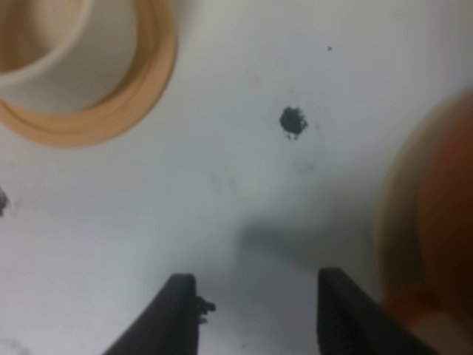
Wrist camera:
Is the orange coaster located at column 91, row 126 left or right of the robot hand? Return JSON.
=> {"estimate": "left"}
By how much should the gripper move forward to bring its tips level with the orange coaster located at column 91, row 126 in cm? No need to be exact. Return JSON.
=> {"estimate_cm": 5}
Going by the picture from the wrist, should the gripper shift up or shift down to point at the orange coaster located at column 91, row 126? Return JSON.
=> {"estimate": "up"}
